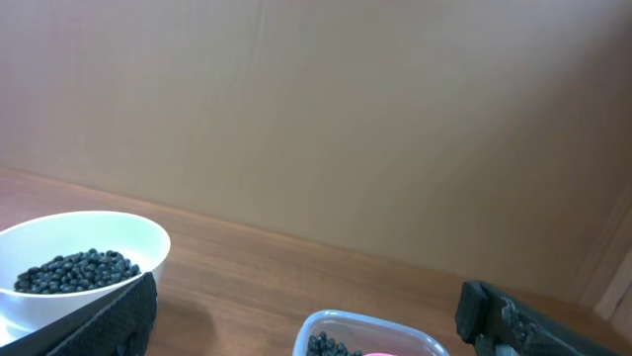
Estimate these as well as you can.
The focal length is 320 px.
How much more must the gripper move forward for its fingers to be level with the white bowl at (62, 233)? Use a full sentence.
=> The forward offset of the white bowl at (62, 233) from the gripper's fingertips along the gripper's axis is 247 millimeters.
Operator question: is the white bowl at (62, 233) to the gripper's left in this view? True or false?
=> True.
